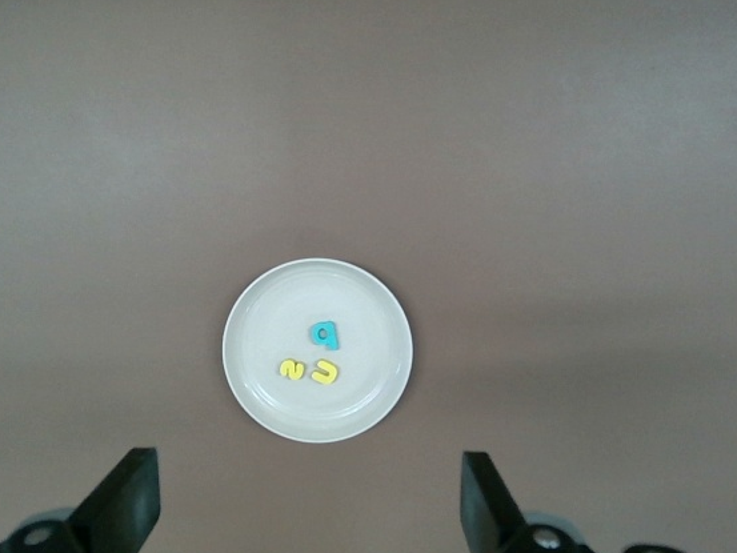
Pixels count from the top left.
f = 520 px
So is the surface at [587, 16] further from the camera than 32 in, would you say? no
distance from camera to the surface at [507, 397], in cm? 57.0 cm
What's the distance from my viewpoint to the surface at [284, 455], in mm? 573 mm
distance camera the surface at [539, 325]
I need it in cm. 56.1 cm
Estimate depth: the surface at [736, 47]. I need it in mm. 531 mm
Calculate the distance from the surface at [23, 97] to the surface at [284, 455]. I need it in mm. 472 mm
